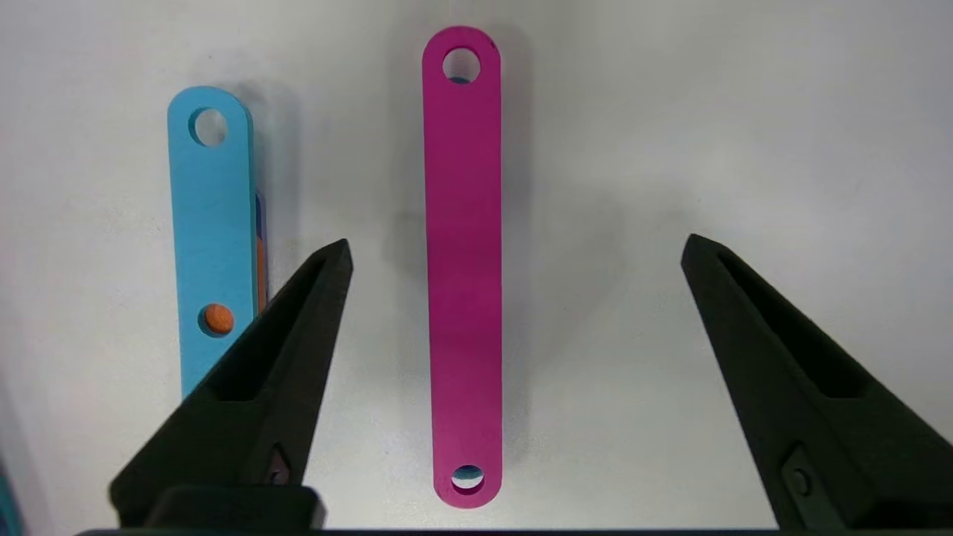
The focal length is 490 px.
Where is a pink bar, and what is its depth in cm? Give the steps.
Position in the image: (461, 105)
Endpoints: (428, 268), (501, 266)
Apparent size = √((501 − 428)² + (268 − 266)²) = 73 px
Physical size ≈ 1.9 cm
Distance from the camera = focal length × physical size ÷ apparent size = 490 × 1.9 ÷ 73 = 12.8 cm
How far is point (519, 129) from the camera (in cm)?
13.7
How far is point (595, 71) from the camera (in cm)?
13.5
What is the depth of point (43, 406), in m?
0.144
